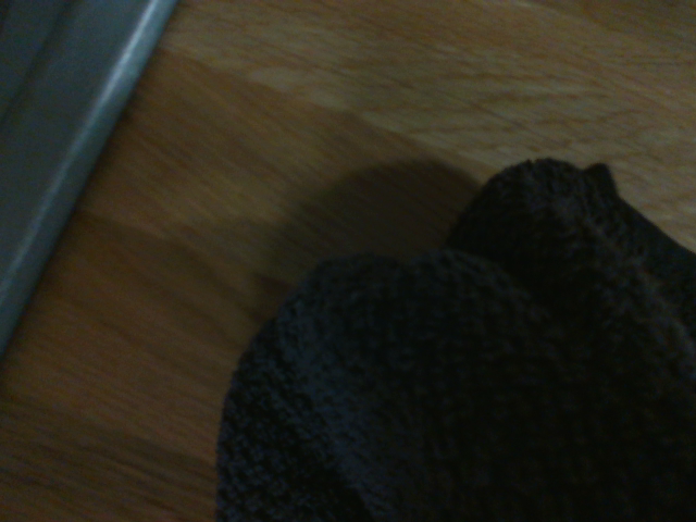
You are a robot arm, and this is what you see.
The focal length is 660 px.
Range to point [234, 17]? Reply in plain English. The estimated depth of point [234, 17] from the camera is 19.8 centimetres.
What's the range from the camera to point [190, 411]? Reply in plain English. The z-distance from the camera to point [190, 411] is 18.0 centimetres.
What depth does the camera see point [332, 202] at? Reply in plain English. Point [332, 202] appears at a camera distance of 18.9 centimetres.
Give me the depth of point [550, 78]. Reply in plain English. Point [550, 78] is at a depth of 19.5 centimetres.
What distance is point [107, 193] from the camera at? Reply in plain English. From the viewpoint of this photo, point [107, 193] is 18.9 centimetres away.
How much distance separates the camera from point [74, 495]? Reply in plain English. From the lens, point [74, 495] is about 17.8 centimetres away.
